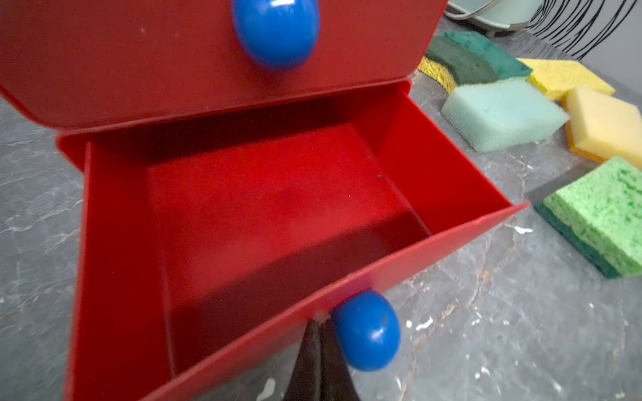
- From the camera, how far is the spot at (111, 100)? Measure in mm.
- 89 millimetres.
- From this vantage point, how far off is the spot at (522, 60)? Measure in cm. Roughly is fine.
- 34 centimetres.
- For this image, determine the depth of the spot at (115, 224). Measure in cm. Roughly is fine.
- 11 centimetres.
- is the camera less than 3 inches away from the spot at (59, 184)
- No.
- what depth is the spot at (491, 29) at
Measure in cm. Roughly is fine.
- 40 centimetres.
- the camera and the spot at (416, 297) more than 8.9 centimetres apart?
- Yes.
